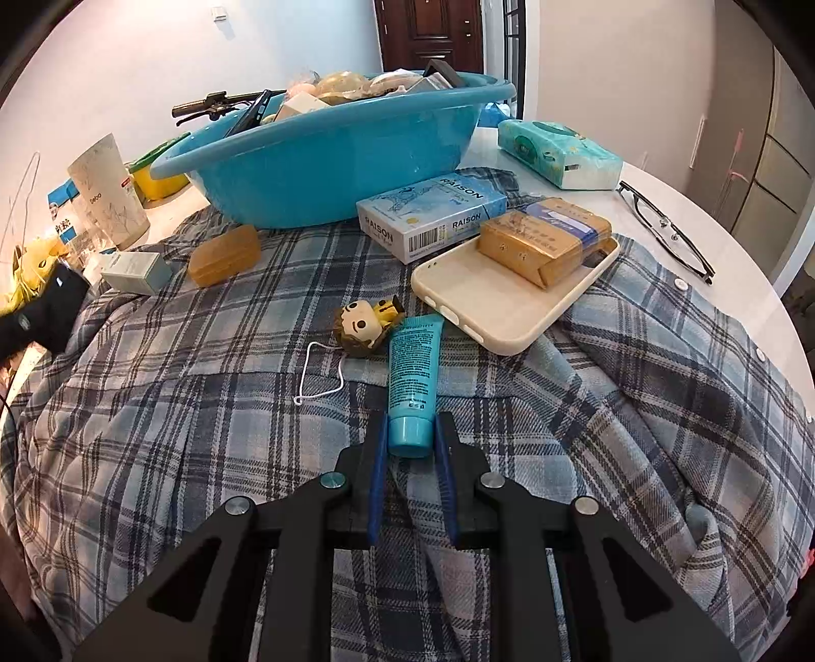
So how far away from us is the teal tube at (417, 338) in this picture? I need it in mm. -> 139
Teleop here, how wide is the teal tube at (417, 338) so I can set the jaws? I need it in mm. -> 19
